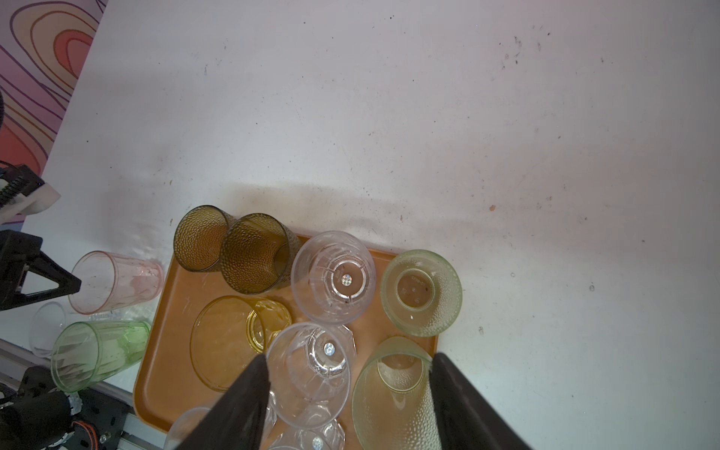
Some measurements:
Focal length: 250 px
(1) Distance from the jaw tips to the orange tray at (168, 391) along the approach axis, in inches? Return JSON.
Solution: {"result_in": 6.1}
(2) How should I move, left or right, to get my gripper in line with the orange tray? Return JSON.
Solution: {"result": "left"}
